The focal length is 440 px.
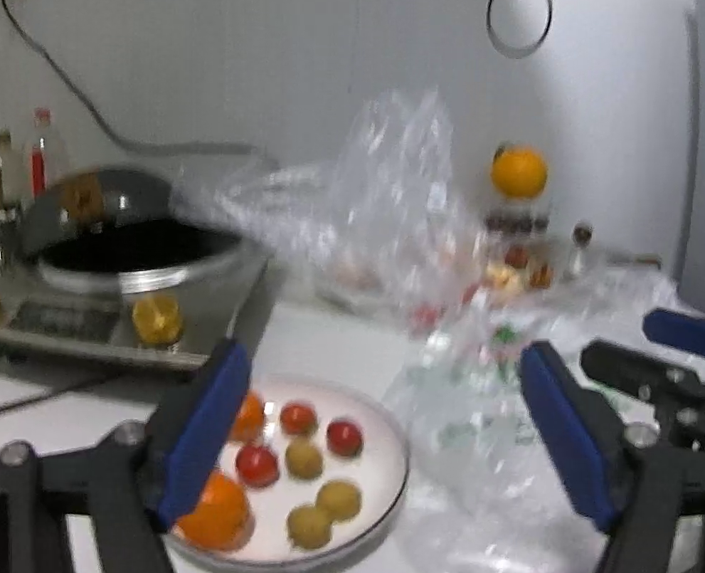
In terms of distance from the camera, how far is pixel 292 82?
27.09 inches

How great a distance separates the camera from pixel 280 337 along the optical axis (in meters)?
0.483

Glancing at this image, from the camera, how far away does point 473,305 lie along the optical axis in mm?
425

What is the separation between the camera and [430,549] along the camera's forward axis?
0.215 meters

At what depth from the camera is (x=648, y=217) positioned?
2.757 feet

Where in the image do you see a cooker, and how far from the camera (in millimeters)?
(113,315), 338 millimeters

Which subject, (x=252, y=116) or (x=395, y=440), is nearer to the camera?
(x=395, y=440)

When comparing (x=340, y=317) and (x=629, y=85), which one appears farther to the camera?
(x=629, y=85)

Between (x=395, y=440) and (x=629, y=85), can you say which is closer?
(x=395, y=440)

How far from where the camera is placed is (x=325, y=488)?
0.237 m

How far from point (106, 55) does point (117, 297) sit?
1.830 ft

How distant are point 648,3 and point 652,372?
1.035m

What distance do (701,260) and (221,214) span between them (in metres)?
0.809

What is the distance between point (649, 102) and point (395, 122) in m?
0.724

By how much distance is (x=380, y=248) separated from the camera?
0.490 meters

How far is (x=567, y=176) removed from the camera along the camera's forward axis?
79.0 centimetres

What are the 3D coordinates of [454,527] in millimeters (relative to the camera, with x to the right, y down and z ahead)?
(57, 146, 228)

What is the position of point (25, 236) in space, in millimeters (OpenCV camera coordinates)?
(-423, -48, 444)

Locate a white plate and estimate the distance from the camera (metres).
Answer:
(390,493), 0.232 metres
